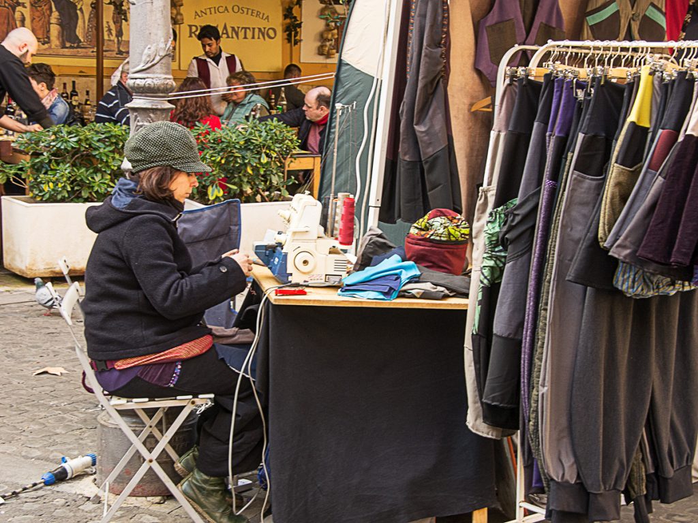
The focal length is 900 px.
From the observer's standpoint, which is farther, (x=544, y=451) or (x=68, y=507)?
(x=68, y=507)

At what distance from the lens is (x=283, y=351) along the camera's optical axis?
3350mm

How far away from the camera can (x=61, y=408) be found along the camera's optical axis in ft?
15.8

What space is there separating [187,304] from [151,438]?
924 mm

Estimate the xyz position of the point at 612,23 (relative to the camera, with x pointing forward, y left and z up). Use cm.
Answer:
(497, -145, 131)

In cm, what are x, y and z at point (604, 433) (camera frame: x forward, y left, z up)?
(293, -83, -56)

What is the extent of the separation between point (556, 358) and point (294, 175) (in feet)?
19.1

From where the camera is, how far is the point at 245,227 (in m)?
7.46

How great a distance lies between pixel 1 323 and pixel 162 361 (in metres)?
3.28

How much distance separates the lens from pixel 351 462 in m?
3.47

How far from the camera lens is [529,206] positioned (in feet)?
9.83

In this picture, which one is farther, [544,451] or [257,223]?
[257,223]

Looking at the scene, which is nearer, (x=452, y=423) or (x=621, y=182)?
(x=621, y=182)

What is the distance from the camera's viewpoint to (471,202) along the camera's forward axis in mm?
4660

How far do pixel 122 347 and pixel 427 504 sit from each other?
133 cm

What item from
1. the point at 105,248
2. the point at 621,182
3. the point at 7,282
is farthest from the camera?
the point at 7,282

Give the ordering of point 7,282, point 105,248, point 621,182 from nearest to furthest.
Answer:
point 621,182
point 105,248
point 7,282

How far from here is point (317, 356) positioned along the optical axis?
340 cm

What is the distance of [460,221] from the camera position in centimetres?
371

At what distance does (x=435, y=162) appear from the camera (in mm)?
4312

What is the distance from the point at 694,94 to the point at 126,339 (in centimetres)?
213

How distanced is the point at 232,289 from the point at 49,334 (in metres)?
3.04

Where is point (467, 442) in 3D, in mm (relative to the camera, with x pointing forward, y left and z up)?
(3580, -468, -719)
